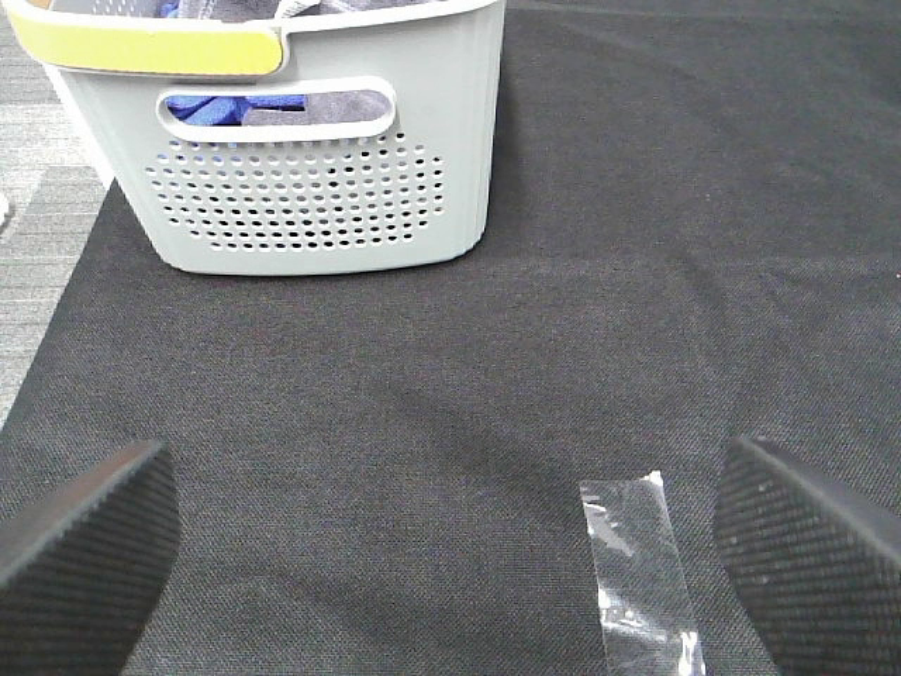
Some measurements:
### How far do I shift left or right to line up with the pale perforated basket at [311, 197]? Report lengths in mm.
76 mm to the left.

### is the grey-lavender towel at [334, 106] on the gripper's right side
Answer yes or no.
No.

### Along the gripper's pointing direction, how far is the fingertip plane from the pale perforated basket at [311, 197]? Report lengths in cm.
30.6 cm.

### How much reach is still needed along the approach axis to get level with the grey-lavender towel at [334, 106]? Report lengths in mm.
278 mm.

